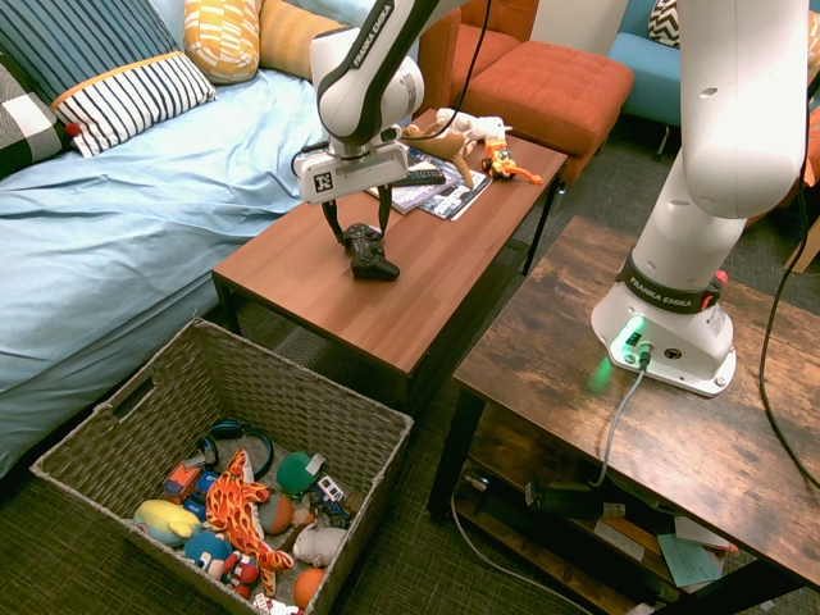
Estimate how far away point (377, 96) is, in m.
0.644
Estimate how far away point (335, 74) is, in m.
0.654
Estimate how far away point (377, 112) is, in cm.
66.4
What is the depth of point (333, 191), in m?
0.864
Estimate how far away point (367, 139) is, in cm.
69.0
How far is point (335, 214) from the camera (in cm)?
89.7
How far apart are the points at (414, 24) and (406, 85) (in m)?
0.137
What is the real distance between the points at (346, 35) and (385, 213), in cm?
31.2
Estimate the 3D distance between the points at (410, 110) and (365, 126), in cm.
11.1
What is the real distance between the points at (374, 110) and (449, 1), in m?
0.153
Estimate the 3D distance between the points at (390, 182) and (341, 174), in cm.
10.1
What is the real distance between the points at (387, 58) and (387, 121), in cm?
10.1
